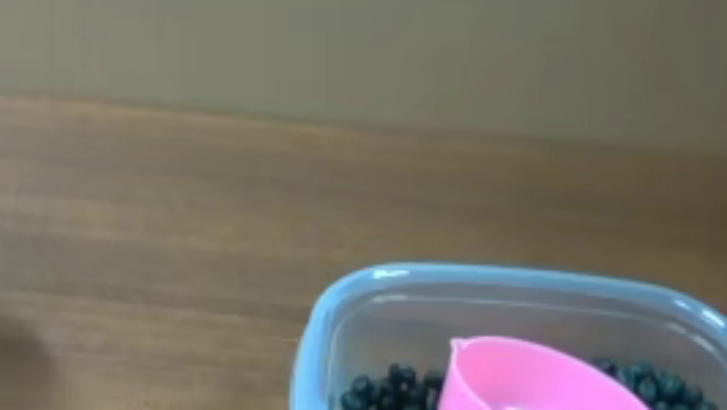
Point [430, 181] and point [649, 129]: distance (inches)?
7.1
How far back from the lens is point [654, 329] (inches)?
13.4
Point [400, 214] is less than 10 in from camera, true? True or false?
false
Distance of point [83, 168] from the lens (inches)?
21.3
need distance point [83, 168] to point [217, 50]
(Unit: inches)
5.2
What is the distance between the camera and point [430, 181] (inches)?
22.3
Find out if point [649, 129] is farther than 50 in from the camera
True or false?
false
